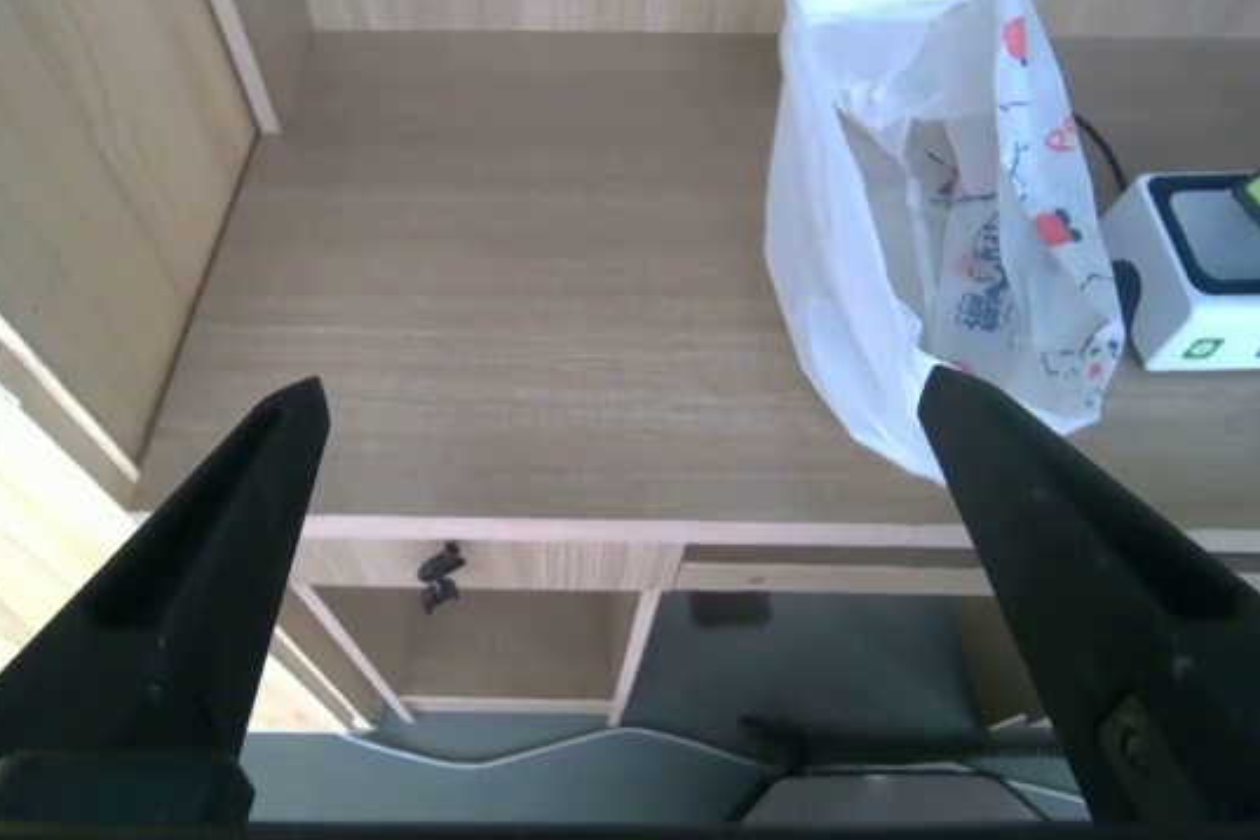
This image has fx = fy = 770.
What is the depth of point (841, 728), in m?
1.030
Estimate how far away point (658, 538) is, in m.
0.429
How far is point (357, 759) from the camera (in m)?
1.008
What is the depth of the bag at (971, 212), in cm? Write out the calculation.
True size: about 20.3 cm
Endpoints: (769, 262), (1090, 184)
Apparent size = sqrt((1090 - 769)^2 + (262 - 184)^2) = 330 px
Depth = focal length * true size / apparent size = 770 * 20.3 / 330 = 47.4 cm
